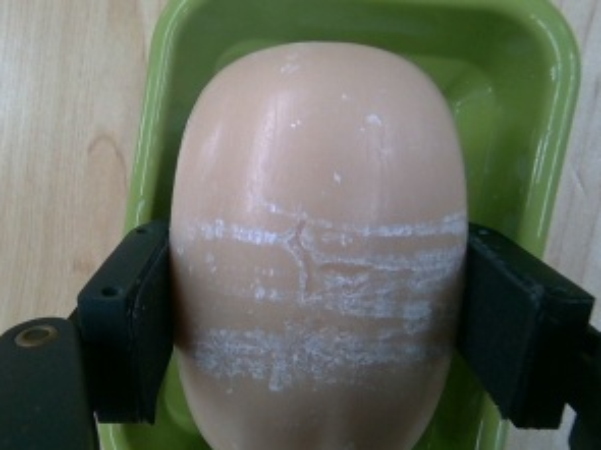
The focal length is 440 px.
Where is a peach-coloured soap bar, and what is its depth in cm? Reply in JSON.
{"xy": [320, 265], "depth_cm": 7.5}
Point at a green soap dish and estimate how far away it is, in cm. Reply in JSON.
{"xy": [547, 92], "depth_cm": 8.9}
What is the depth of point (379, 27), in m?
0.099
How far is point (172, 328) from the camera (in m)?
0.090
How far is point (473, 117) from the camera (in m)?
0.109
